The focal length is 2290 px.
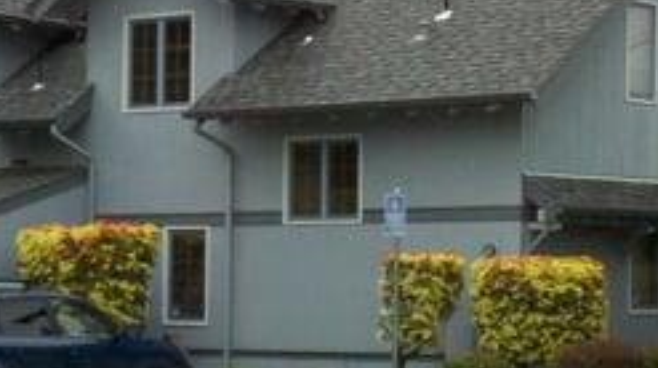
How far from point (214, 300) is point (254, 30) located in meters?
3.72

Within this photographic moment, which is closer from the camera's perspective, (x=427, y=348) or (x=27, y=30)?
(x=427, y=348)

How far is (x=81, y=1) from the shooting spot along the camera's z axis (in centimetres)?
3309

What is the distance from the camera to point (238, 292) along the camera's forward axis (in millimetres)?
30762

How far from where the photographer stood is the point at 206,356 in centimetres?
3101

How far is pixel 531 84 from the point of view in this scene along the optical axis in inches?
1069

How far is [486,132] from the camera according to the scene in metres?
28.4

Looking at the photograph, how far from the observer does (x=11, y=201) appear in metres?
31.4

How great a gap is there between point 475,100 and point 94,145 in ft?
23.5

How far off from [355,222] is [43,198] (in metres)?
4.86

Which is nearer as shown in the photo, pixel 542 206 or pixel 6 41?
pixel 542 206

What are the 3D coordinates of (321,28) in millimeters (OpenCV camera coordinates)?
(-109, -2137, 31399)

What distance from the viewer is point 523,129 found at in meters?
28.1

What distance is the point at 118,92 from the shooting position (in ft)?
106

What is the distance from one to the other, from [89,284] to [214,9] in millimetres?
4273

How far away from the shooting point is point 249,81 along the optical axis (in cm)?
3056

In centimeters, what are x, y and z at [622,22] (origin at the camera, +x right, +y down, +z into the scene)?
(382, -210, 2975)

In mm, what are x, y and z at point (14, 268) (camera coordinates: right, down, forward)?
(-4269, 1139, 31290)

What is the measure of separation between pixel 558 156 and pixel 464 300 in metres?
2.25

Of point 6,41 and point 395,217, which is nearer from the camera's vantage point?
point 395,217

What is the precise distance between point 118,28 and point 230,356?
5058mm
